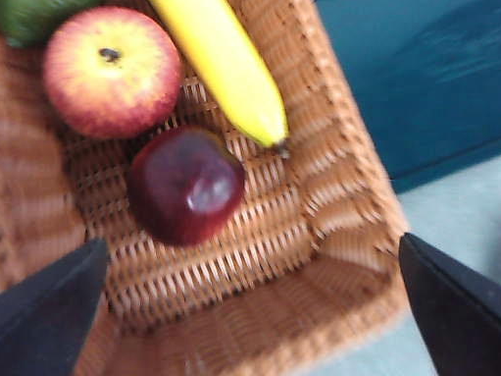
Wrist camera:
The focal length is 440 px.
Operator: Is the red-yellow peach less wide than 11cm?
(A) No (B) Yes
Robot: B
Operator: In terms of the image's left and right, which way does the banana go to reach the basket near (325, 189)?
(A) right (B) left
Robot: A
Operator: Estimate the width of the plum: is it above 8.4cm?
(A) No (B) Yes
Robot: A
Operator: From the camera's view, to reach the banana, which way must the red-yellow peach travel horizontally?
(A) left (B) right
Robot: B
